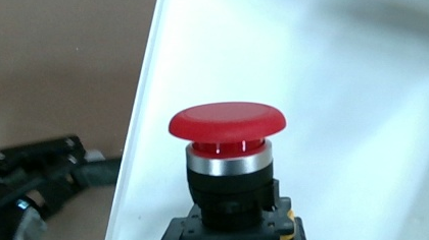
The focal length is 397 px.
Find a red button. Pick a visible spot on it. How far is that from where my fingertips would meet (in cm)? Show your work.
Where the fingertips would meet: pixel (235, 237), depth ≈ 16.4 cm
Red button: pixel (228, 123), depth ≈ 12.8 cm
Ahead = object depth − fingertip depth = 12.8 − 16.4 = -3.6 cm
Right of the fingertips ≈ 0.0 cm
Down from the fingertips ≈ -5.0 cm
Total distance = √(ahead² + right² + down²) = √((-3.6)² + 0.0² + (-5.0)²) = 6.2 cm
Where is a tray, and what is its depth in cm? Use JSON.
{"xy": [362, 52], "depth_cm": 23.3}
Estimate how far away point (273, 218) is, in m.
0.137
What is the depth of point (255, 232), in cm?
12.9
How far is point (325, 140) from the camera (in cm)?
24.6
